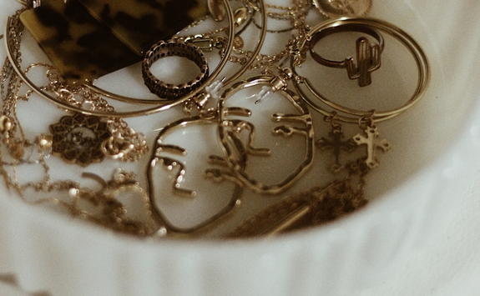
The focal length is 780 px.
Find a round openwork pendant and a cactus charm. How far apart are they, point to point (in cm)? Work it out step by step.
Round openwork pendant: at (255, 136), depth ≈ 23.9 cm
Cactus charm: at (364, 62), depth ≈ 24.3 cm
Gap across the image ≈ 4.1 cm
Depth gap = 24.3 - 23.9 = 0.4 cm
Total distance = √(gap across the image² + depth gap²) = √(4.1² + 0.4²) = 4.1 cm
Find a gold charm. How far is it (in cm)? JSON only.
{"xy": [79, 138], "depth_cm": 23.5}
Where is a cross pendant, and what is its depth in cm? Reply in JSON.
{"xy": [336, 144], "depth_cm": 23.5}
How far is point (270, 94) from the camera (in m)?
0.245
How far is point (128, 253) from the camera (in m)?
0.190
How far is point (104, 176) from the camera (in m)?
0.232
